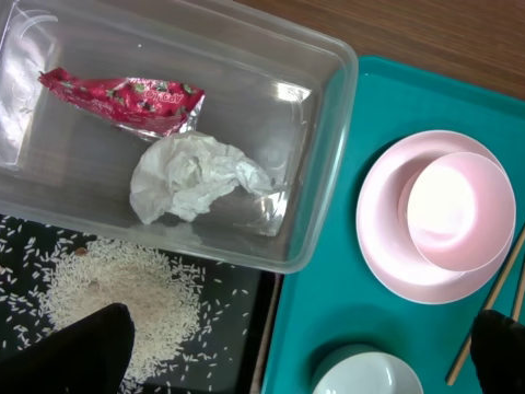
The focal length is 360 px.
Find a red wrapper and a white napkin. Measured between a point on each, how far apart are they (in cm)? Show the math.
Red wrapper: at (151, 105), depth ≈ 32.1 cm
White napkin: at (191, 169), depth ≈ 31.1 cm
Offset across the image ≈ 7.1 cm
Depth offset = 32.1 - 31.1 = 1.0 cm
Distance = √(offset across the image² + depth offset²) = √(7.1² + 1.0²) = 7.2 cm
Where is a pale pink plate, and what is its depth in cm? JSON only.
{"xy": [428, 285], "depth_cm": 39.0}
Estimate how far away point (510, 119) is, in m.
0.41
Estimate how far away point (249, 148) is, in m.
0.36
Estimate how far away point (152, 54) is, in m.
0.34
